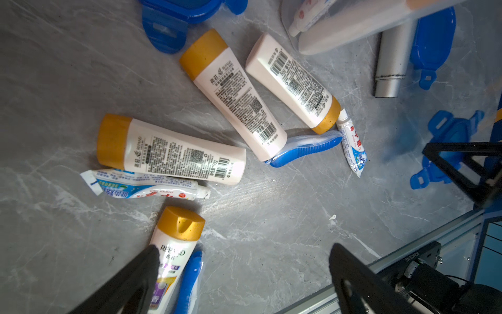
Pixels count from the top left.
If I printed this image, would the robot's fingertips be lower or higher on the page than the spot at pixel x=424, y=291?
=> higher
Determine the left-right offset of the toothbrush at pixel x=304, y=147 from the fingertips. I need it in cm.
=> 6.8 cm to the right
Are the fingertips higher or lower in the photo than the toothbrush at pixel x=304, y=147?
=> lower
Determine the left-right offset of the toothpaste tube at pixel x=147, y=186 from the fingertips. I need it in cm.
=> 8.4 cm to the left
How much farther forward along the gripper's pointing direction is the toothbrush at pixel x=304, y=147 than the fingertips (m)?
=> 0.123 m
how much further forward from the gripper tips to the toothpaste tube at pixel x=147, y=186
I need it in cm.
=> 6.1 cm
